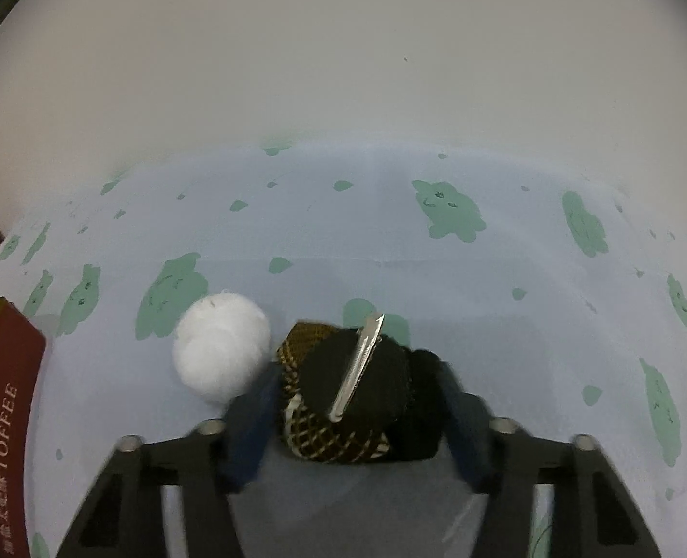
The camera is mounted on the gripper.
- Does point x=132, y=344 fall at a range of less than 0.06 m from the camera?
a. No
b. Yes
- a. No
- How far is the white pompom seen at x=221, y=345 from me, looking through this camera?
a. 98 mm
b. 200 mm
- a. 98 mm
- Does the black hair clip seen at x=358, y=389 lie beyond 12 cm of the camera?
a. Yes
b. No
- b. No
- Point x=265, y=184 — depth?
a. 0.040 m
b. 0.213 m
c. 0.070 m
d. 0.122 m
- b. 0.213 m
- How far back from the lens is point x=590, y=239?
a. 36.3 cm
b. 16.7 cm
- b. 16.7 cm
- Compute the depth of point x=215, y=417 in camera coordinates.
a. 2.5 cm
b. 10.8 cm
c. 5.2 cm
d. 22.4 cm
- b. 10.8 cm
